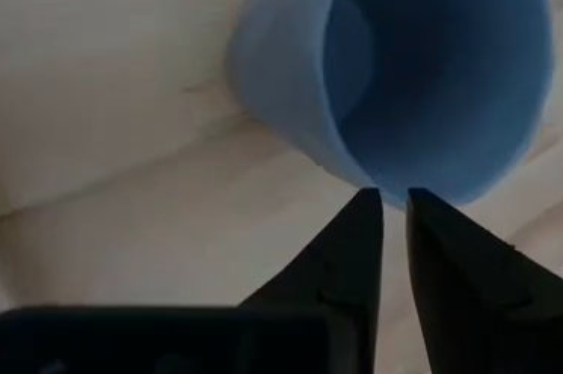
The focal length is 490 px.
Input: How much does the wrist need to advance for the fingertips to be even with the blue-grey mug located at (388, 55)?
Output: ~0.123 metres
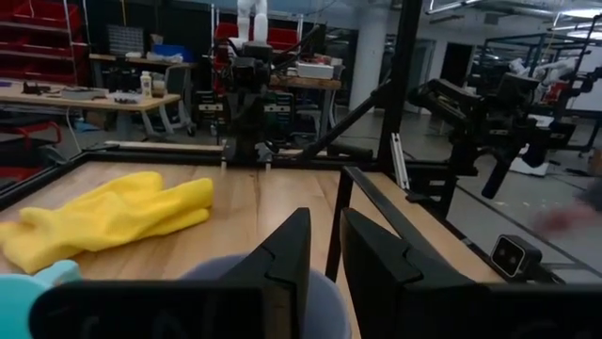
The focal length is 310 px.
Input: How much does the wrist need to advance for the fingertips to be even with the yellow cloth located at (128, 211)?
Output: ~0.267 metres
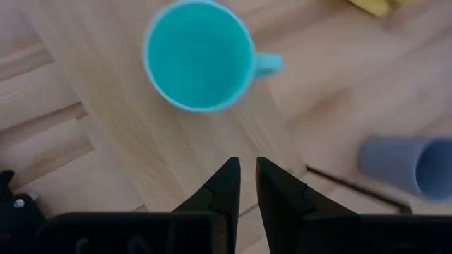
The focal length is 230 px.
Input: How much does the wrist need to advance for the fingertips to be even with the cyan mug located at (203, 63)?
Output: ~0.171 metres
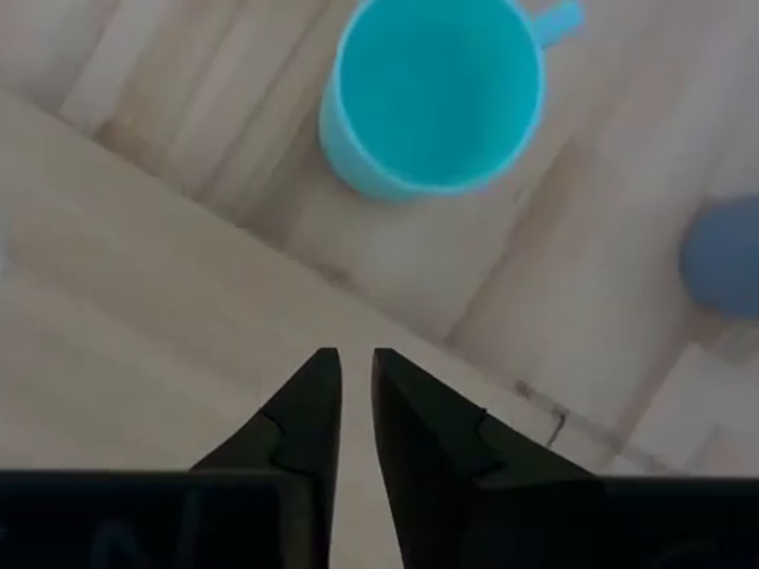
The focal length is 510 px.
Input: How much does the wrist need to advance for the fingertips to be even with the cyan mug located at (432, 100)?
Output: ~0.190 metres
